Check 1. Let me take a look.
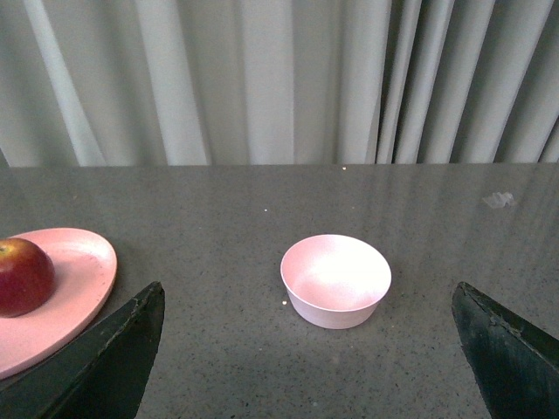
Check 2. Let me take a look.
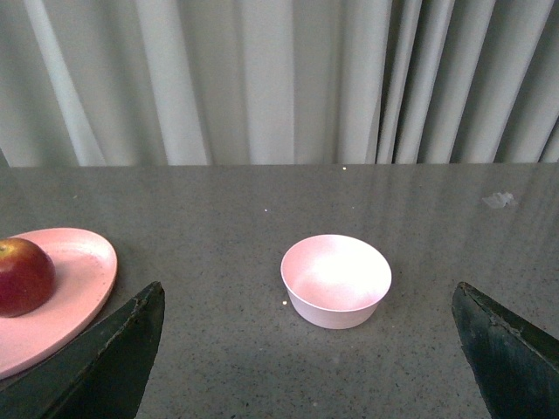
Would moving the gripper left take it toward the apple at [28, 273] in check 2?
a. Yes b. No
a
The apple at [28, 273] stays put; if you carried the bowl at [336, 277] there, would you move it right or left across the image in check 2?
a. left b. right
a
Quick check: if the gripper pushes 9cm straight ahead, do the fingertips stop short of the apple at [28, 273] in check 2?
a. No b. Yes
b
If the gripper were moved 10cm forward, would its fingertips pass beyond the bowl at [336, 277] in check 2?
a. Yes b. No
b
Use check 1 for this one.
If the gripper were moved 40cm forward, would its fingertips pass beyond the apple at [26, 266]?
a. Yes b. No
a
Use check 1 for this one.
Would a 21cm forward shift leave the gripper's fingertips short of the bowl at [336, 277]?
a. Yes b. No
a
